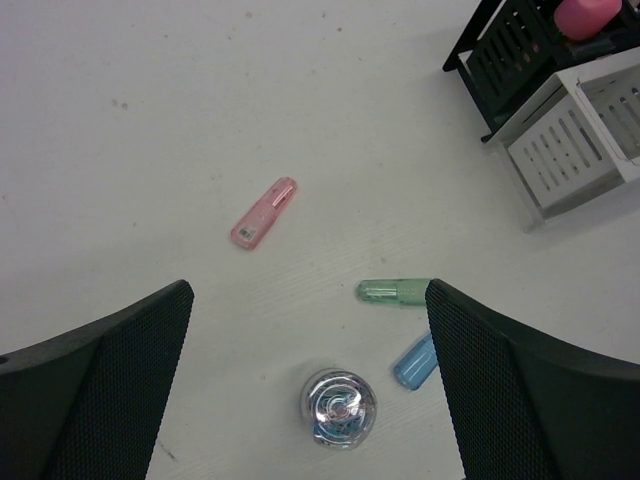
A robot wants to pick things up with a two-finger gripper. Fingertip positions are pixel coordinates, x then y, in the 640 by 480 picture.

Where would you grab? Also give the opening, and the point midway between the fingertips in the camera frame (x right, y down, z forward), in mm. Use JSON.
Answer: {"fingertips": [[398, 344], [436, 388]], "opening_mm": 52, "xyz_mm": [85, 115, 364]}

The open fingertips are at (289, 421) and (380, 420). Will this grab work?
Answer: Yes

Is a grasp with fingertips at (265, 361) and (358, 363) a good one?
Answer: No

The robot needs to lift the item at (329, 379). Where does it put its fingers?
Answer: [[304, 446], [364, 367]]

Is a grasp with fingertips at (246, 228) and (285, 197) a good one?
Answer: No

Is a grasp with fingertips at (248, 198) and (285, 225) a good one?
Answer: Yes

